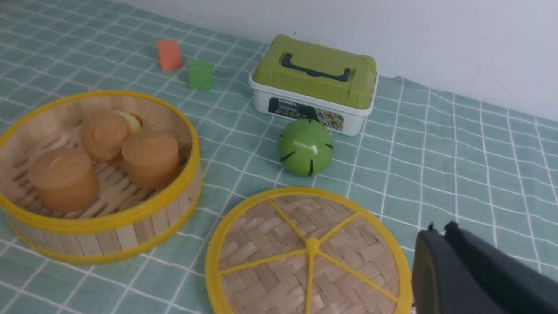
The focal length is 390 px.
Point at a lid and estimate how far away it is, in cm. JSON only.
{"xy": [312, 70], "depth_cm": 60.8}
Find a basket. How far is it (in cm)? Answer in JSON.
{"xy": [134, 217], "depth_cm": 41.1}
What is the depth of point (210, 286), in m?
0.41
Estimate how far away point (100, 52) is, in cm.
76.6
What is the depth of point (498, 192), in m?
0.57
